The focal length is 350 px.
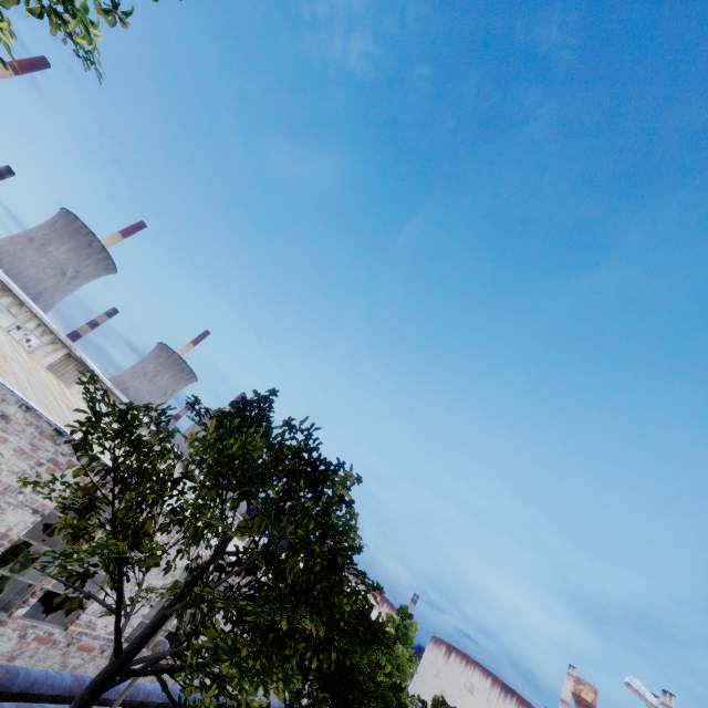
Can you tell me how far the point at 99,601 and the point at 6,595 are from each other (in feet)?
21.2

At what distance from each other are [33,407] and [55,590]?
5.89 metres

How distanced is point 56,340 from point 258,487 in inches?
1195

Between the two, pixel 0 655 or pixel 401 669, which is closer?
pixel 0 655

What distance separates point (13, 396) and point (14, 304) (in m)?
23.1

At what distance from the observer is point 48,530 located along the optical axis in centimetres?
1947

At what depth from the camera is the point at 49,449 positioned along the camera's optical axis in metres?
8.63

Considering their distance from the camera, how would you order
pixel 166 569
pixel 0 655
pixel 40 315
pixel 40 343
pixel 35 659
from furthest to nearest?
pixel 40 343, pixel 40 315, pixel 35 659, pixel 0 655, pixel 166 569

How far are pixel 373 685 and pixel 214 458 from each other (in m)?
14.0

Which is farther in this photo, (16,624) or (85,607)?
(85,607)

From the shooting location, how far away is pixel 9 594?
9414mm

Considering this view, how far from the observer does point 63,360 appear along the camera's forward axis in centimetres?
3155

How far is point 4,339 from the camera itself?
1098 centimetres

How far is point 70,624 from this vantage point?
10.5 meters

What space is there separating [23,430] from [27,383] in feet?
5.24

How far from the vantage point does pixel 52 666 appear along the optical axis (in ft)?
34.0

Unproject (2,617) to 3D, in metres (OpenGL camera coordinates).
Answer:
(-8.83, -6.63, -8.90)

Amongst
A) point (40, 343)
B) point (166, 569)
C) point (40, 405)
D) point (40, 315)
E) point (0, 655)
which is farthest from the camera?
point (40, 343)

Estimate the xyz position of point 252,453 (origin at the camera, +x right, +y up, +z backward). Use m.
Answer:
(-1.82, -1.78, -6.36)

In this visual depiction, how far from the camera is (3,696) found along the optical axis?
721 cm

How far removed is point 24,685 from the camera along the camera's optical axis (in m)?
7.53

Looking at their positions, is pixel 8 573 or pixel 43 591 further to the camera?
pixel 43 591

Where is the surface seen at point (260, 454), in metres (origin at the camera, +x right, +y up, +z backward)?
(-1.71, -1.83, -6.48)
